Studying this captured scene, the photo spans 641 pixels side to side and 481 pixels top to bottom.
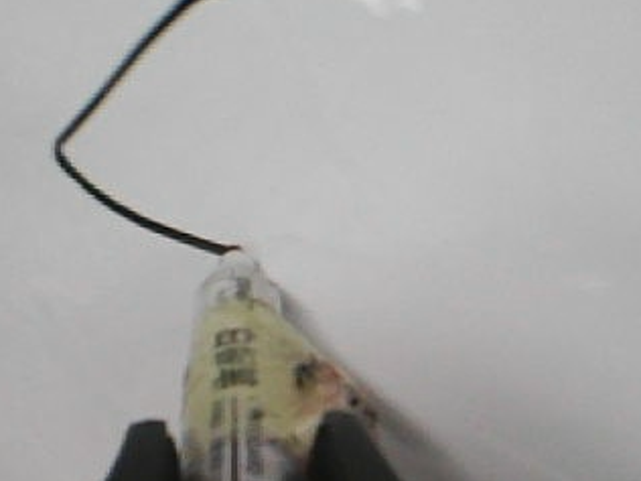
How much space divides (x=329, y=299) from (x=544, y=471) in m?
0.048

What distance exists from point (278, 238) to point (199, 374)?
0.064 meters

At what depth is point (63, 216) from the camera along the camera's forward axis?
228mm

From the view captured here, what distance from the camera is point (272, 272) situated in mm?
195

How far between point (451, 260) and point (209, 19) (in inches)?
2.72

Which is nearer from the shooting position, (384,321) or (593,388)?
(593,388)

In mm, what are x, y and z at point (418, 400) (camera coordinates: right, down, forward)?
(17, 29, 180)

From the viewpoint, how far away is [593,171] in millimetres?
156

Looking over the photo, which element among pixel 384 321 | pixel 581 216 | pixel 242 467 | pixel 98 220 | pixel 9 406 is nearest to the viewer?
pixel 242 467

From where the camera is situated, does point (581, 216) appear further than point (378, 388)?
No

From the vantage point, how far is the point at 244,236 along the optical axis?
7.79 inches

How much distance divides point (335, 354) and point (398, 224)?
2.9 cm

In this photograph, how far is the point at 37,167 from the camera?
9.10 inches

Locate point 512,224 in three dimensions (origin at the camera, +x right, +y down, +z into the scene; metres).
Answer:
(0.031, -0.003, 0.165)

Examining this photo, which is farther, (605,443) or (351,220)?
(351,220)

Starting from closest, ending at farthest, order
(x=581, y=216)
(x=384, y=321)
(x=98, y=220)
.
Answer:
1. (x=581, y=216)
2. (x=384, y=321)
3. (x=98, y=220)

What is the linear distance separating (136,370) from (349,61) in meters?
0.087

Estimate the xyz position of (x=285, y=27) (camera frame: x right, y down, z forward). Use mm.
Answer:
(-7, -40, 186)

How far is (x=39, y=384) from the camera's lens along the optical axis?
24.0 cm

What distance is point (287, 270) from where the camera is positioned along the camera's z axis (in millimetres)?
193

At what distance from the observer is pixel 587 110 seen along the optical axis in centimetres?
15.6

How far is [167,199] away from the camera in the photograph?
8.21 inches

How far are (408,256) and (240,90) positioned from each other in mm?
48
